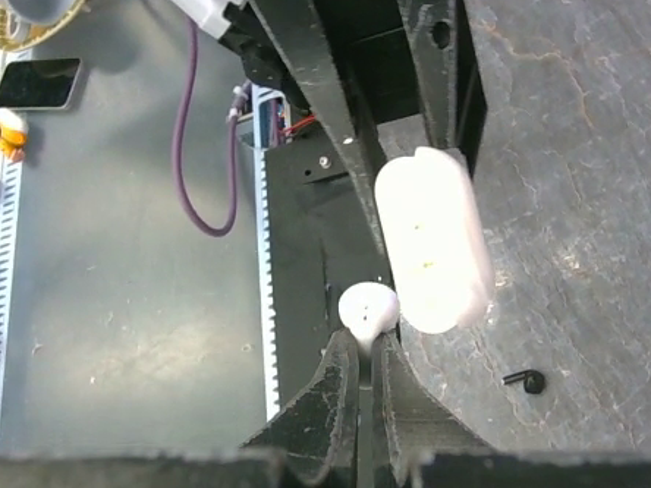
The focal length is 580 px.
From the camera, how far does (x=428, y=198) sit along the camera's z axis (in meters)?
0.20

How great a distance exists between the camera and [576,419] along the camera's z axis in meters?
0.39

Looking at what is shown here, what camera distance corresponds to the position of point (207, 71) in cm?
65.9

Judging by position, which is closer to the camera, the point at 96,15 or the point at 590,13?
the point at 590,13

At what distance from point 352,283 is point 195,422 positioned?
19.6 centimetres

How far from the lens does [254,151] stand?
596mm

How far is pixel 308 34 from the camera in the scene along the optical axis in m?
0.21

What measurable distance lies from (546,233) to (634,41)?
0.576 feet

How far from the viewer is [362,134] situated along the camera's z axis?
0.750 feet

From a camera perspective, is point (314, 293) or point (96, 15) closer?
point (314, 293)

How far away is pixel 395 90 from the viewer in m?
0.26

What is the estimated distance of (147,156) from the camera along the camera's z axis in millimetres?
662

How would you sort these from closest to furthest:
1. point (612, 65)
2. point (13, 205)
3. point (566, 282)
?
point (566, 282)
point (612, 65)
point (13, 205)

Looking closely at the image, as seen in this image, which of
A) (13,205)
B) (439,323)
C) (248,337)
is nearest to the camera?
(439,323)

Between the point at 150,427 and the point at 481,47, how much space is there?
470 millimetres

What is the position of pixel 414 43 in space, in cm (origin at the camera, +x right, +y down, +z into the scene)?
(3.2, -7.1, 20.5)

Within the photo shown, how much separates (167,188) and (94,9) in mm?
316

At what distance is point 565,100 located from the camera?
465 millimetres

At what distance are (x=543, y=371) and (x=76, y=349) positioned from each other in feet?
1.56

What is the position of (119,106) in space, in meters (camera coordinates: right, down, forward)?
(-0.242, -0.162, 0.708)

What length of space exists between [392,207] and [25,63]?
0.76 m

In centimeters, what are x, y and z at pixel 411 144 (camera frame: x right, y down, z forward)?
(7.9, -9.0, 52.2)

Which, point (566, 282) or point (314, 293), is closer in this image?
point (566, 282)
